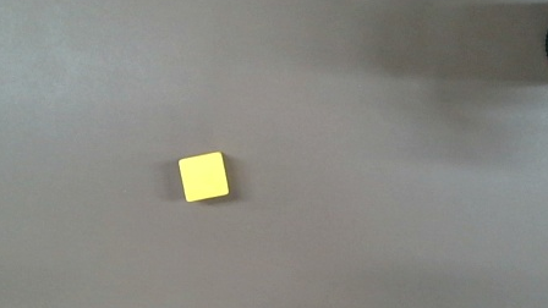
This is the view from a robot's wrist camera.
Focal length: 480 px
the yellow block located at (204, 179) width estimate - 5.5 centimetres
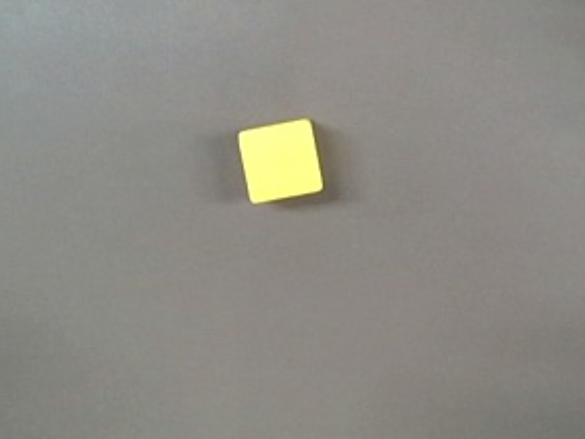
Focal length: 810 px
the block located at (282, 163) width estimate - 5.3 centimetres
